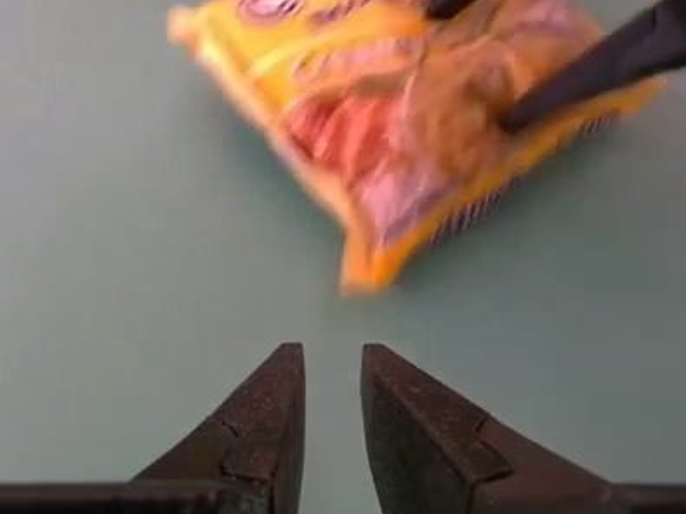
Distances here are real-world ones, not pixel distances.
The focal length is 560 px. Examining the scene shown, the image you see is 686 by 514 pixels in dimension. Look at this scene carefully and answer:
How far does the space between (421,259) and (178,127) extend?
3.99 inches

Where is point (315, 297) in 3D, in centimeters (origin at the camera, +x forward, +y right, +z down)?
(17.4, -0.9, 1.3)

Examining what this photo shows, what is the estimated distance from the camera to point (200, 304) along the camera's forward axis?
169 mm

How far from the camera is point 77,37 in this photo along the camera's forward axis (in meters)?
0.226

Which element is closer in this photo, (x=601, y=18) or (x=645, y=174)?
(x=645, y=174)

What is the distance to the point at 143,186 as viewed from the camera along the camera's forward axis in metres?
0.190

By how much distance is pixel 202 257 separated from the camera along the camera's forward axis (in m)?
0.177

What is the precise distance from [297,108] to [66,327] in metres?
0.097

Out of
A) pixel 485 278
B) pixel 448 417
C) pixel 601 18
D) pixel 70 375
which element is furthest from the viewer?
pixel 601 18

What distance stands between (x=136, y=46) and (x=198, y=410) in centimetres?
15.7

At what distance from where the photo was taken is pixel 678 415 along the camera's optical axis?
0.165 meters

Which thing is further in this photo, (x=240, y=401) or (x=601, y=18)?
(x=601, y=18)

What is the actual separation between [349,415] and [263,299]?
0.144ft

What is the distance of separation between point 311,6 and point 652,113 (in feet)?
0.448

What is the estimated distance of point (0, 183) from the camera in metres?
0.185

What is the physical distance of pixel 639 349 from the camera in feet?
0.575

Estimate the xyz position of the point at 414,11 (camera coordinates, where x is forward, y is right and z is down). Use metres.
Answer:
(0.198, 0.024, -0.084)

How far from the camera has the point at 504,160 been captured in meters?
0.187

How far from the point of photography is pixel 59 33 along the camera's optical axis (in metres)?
0.227

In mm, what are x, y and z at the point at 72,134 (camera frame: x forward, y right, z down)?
(199, -101, -45)

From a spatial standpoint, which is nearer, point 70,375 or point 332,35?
point 70,375

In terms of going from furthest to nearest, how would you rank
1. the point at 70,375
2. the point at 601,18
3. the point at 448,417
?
the point at 601,18
the point at 70,375
the point at 448,417

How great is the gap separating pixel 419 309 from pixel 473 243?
0.031 m
